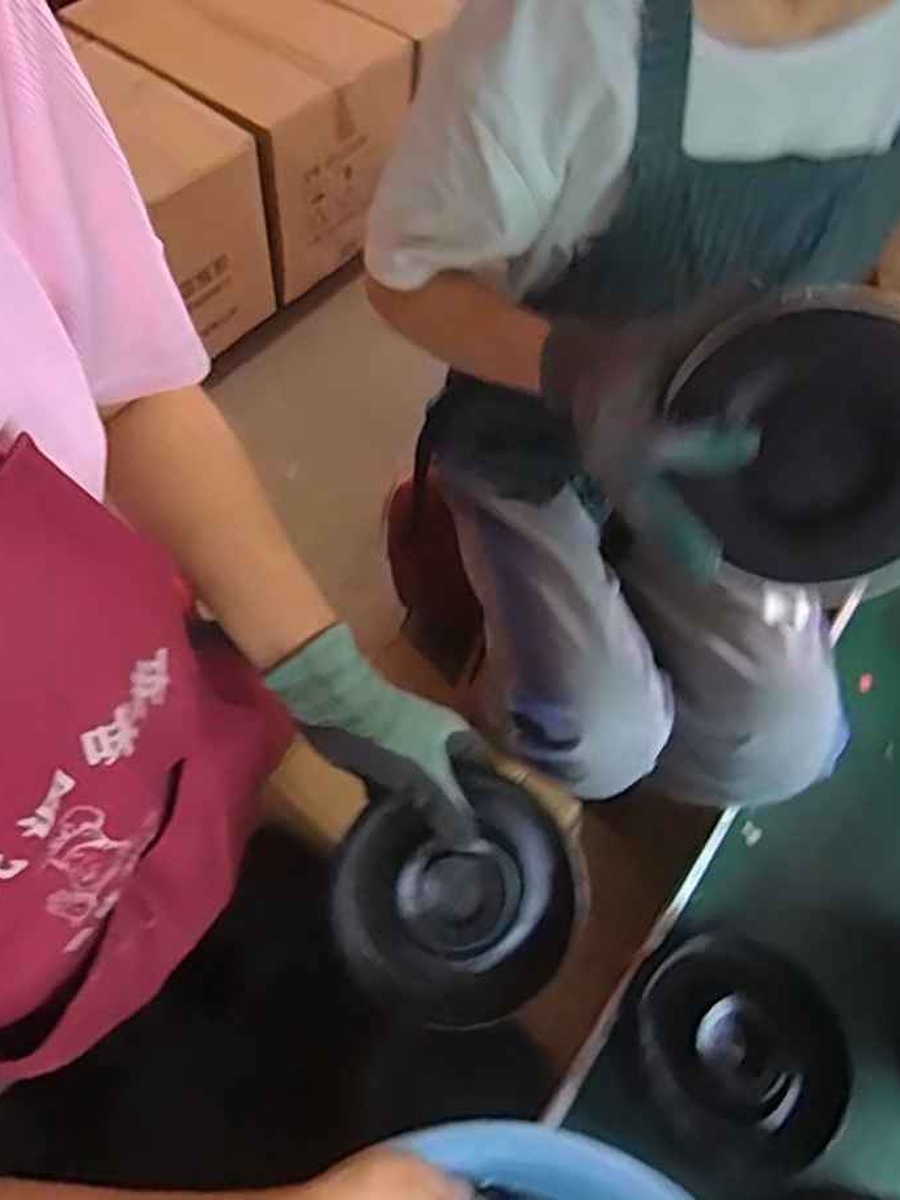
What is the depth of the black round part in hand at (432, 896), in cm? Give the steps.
Edge pixels: (457, 758), (457, 1030)
Physical size ≈ 17.1 cm
Size in the image = 1030 − 758 = 272 px
Focal length ≈ 800 px
Distance from the camera = focal length × physical size ÷ size in the image = 800 × 17.1 ÷ 272 = 50.3 cm
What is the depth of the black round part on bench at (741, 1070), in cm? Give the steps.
Edge pixels: (741, 935), (741, 1179)
Physical size ≈ 18.1 cm
Size in the image = 1179 − 935 = 244 px
Distance from the camera = focal length × physical size ÷ size in the image = 800 × 18.1 ÷ 244 = 59.3 cm
